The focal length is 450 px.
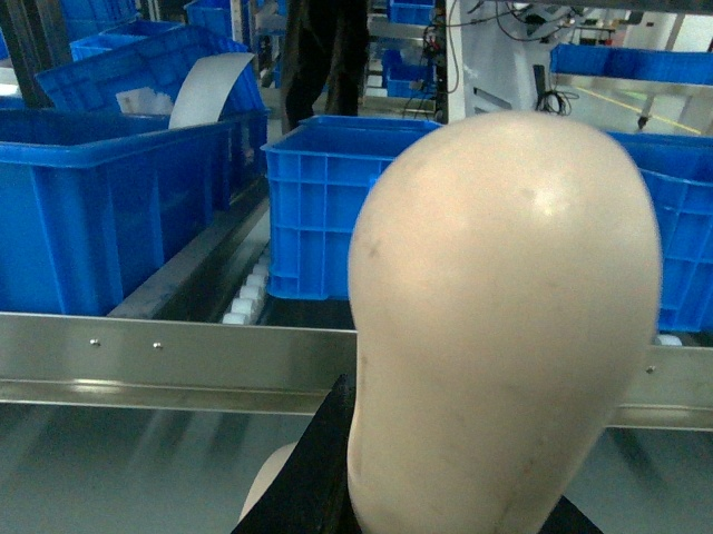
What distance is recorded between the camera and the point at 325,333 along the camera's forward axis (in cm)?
41.9

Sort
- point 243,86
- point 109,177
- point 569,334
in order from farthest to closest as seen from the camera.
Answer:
1. point 243,86
2. point 109,177
3. point 569,334

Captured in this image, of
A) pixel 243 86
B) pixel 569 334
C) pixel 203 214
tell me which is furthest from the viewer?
pixel 243 86

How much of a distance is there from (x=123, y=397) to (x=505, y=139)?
484 millimetres

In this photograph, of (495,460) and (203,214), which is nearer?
(495,460)

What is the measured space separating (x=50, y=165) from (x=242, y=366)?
23.5cm

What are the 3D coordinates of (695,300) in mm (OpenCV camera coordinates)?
(359, 25, 487)

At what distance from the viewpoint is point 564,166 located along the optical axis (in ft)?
0.202

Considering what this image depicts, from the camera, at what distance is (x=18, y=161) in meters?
0.351

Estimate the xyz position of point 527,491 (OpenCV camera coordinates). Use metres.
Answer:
(0.023, 0.031, 0.063)

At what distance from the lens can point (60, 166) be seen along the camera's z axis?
354 mm

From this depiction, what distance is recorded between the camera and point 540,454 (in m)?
0.062

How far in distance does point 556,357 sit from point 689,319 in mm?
554

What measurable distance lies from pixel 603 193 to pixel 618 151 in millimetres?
13

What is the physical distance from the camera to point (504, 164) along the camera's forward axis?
6.3cm

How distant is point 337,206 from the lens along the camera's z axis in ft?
1.595

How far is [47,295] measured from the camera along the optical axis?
415 millimetres

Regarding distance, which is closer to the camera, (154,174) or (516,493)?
(516,493)

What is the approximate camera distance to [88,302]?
420mm

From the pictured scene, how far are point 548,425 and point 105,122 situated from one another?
941 mm

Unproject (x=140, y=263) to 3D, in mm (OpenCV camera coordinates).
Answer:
(-250, -16, 491)

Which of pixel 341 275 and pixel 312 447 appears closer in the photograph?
pixel 312 447
